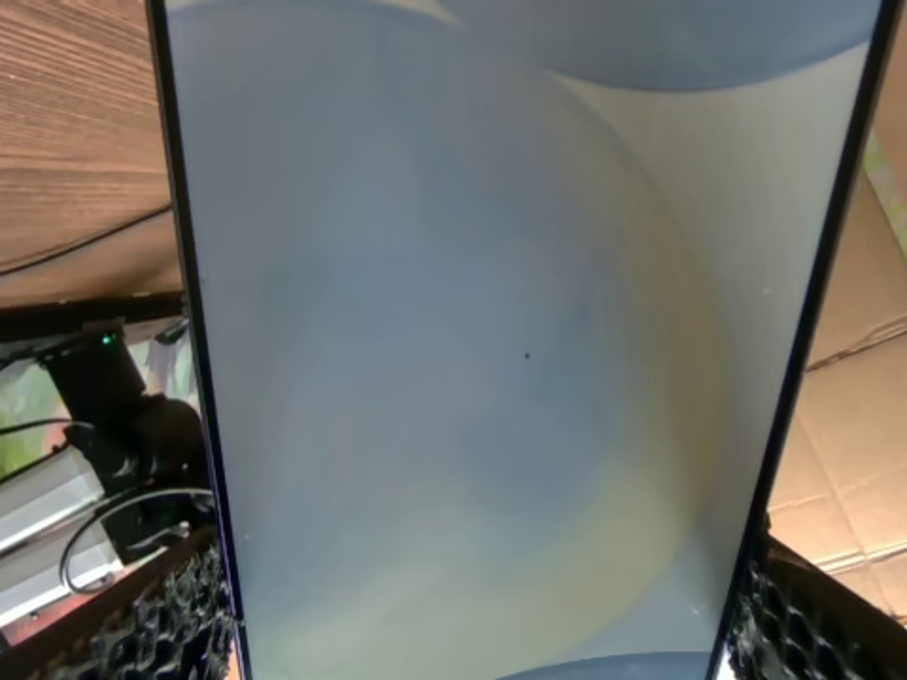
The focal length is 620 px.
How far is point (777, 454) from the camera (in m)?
0.082
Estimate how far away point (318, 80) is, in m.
0.065
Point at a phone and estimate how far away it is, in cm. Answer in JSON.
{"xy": [511, 189], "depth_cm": 6.9}
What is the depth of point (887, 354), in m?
0.867
